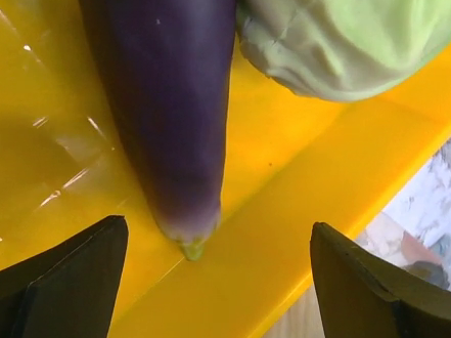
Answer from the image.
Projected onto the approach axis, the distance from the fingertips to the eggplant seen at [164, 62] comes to 22 mm.
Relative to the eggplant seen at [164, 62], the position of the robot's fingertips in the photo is lower.
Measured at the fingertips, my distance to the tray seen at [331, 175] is 103 mm.
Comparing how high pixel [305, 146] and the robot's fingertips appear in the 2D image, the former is higher.
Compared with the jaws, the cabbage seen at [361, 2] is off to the right.
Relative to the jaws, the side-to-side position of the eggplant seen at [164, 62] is 14 mm to the left.
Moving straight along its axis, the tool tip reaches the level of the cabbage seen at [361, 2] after 27 mm.
